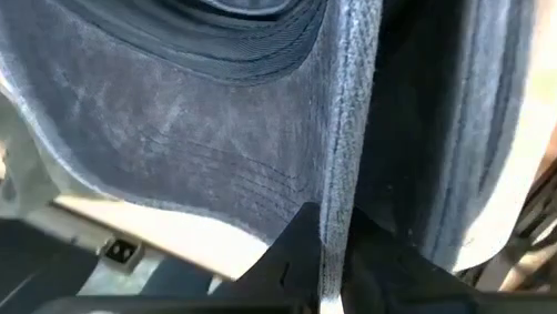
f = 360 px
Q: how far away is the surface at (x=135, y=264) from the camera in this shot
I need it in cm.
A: Maybe 55.7 cm.
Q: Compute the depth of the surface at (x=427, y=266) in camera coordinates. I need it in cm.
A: It's roughly 6.5 cm from the lens.
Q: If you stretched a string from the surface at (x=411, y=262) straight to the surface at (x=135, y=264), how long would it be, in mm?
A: It comes to 565 mm.
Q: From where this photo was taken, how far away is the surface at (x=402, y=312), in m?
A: Estimated at 0.054 m.
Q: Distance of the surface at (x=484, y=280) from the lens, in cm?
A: The depth is 32.0 cm.
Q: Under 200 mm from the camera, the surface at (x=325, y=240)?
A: Yes
